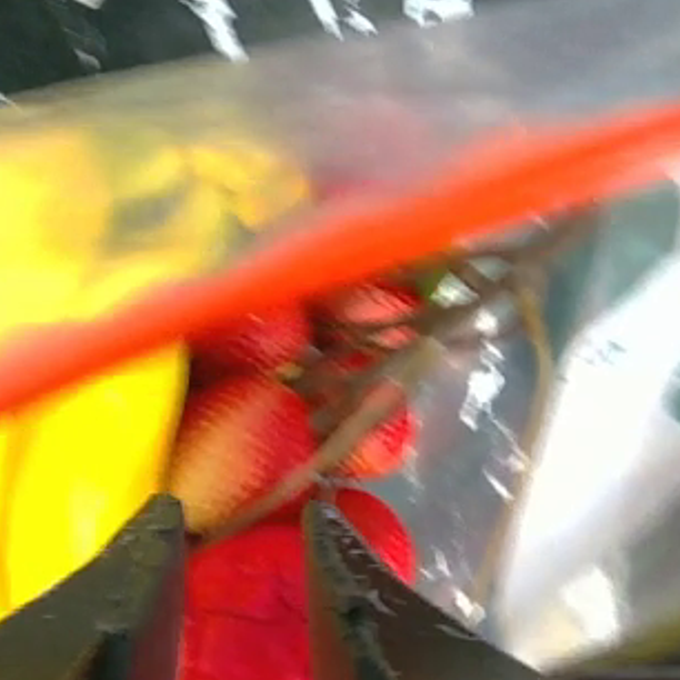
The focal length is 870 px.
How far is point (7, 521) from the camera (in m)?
0.187
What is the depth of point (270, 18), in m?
0.274
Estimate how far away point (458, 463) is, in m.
0.323
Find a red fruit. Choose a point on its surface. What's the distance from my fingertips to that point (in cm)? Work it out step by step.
Where the fingertips would meet: pixel (247, 514), depth ≈ 14.9 cm
Red fruit: pixel (243, 436), depth ≈ 19.5 cm
Ahead = object depth - fingertip depth = 19.5 - 14.9 = 4.6 cm
Right of the fingertips ≈ -0.2 cm
Down from the fingertips ≈ -1.1 cm
Distance = √(ahead² + right² + down²) = √(4.6² + (-0.2)² + (-1.1)²) = 4.7 cm
